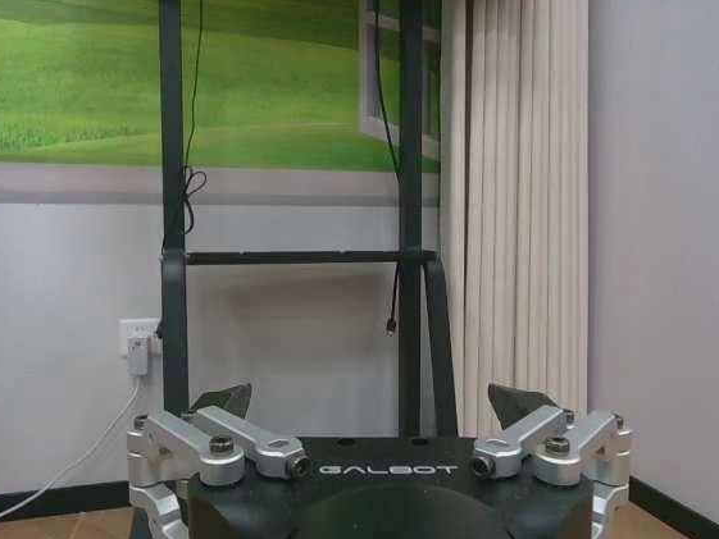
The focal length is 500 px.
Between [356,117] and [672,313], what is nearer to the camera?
[672,313]

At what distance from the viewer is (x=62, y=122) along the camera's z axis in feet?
3.418

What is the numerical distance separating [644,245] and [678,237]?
0.082m

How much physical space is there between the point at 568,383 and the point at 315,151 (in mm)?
833

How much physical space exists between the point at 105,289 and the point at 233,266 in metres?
0.281

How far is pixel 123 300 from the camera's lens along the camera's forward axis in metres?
1.093

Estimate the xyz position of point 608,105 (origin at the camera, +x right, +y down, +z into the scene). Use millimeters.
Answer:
(589, -389, 1204)

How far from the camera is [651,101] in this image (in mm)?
1096

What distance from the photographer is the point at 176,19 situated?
0.965 m

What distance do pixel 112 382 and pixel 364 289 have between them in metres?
0.617

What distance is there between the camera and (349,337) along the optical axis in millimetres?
1242

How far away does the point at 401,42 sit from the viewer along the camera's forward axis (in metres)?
1.136

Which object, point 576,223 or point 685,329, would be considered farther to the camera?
point 576,223

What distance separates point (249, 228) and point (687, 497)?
1.106 metres

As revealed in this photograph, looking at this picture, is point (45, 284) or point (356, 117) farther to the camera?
point (356, 117)

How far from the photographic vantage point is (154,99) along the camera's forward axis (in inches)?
42.89

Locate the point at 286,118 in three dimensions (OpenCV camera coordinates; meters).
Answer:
(-0.170, -0.351, 1.170)

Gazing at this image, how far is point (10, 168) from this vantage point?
3.345 ft

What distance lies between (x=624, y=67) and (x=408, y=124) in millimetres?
515

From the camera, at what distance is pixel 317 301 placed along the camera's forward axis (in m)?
1.214

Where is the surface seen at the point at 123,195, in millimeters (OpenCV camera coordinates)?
(-515, -162, 1082)
